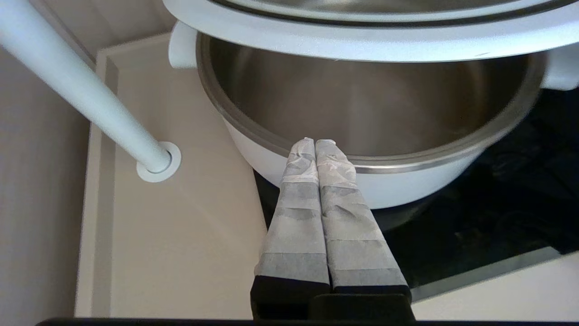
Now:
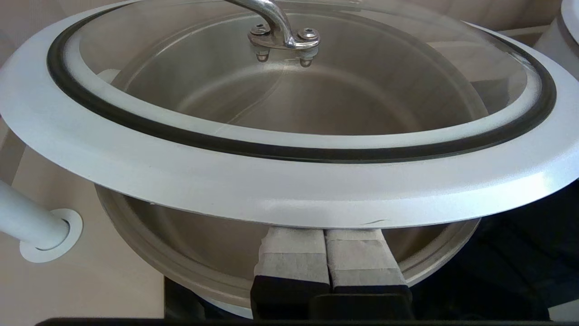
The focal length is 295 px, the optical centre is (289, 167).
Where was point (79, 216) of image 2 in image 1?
[176, 146]
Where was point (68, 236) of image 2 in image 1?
[172, 163]
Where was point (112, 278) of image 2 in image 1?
[214, 190]
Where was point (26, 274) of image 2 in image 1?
[148, 191]
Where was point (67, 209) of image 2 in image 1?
[167, 142]
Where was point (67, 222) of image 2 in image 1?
[169, 152]
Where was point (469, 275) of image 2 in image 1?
[518, 170]
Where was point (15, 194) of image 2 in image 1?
[138, 123]
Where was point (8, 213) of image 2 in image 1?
[136, 137]
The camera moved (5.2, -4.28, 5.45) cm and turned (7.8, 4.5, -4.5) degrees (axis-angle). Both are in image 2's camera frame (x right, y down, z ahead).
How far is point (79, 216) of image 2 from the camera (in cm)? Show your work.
In image 1: (176, 146)
Lens distortion: small
Corrected for the turn = (176, 146) rotated by (-7.8, -4.5, 4.5) degrees = (149, 176)
Disparity in x = 149 - 79 = 70 px
Pixels from centre = 149 - 289 = -140 px
Depth = (focal length * move right - pixels from centre * move ahead) / disparity = (295 * 5.2 - (-140) * 5.45) / 70 = (1534 - (-763)) / 70 = 2297 / 70 = 32.8 cm
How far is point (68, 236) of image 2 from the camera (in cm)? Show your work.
In image 1: (172, 163)
Lens distortion: small
Corrected for the turn = (172, 163) rotated by (-7.8, -4.5, 4.5) degrees = (143, 193)
Disparity in x = 143 - 68 = 75 px
Pixels from centre = 143 - 289 = -146 px
Depth = (focal length * move right - pixels from centre * move ahead) / disparity = (295 * 5.2 - (-146) * 5.45) / 75 = (1534 - (-795.7)) / 75 = 2329.7 / 75 = 31.1 cm
